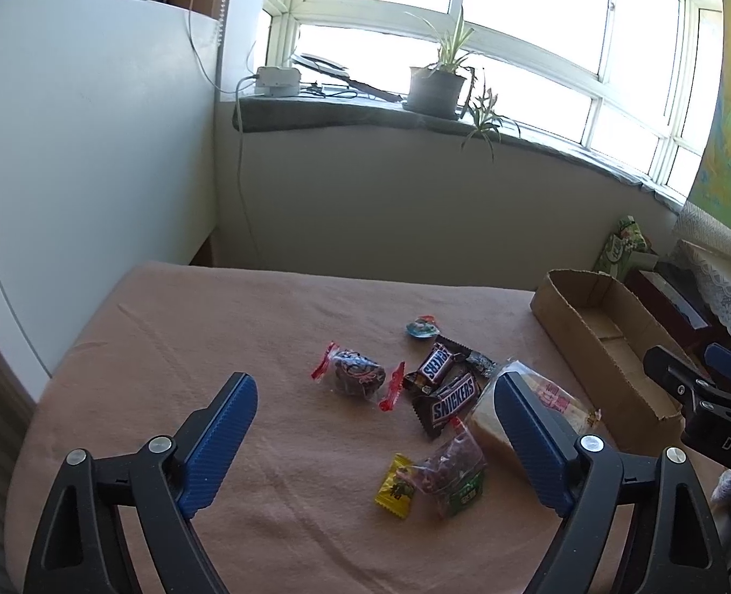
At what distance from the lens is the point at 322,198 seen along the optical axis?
2.486ft

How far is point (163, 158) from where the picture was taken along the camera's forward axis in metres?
0.456

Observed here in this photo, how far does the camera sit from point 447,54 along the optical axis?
0.625 m

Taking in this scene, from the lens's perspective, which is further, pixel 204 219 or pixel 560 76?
pixel 560 76

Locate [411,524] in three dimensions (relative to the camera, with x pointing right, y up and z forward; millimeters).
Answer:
(32, -167, 200)

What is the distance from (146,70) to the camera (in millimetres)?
319

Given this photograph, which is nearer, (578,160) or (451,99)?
(451,99)

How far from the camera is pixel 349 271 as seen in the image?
34.89 inches

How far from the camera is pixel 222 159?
26.92 inches

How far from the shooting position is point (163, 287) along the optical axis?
373 millimetres

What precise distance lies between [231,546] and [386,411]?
167mm

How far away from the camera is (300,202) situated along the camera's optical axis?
0.759m

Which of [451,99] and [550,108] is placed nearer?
[451,99]

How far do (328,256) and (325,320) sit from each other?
1.649 feet

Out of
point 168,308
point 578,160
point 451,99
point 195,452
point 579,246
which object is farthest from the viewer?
point 579,246

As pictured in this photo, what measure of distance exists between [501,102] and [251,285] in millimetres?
1472

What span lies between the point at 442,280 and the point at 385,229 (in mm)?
238

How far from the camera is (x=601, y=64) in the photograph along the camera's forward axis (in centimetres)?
110.6

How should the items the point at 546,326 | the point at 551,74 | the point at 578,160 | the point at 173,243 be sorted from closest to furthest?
1. the point at 546,326
2. the point at 173,243
3. the point at 578,160
4. the point at 551,74

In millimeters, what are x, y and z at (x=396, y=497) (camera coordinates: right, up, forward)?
(22, -148, 211)

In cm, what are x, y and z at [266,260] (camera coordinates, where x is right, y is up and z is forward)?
(-26.1, 9.5, 84.7)

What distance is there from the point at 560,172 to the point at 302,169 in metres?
0.680

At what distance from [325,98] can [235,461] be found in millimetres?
779
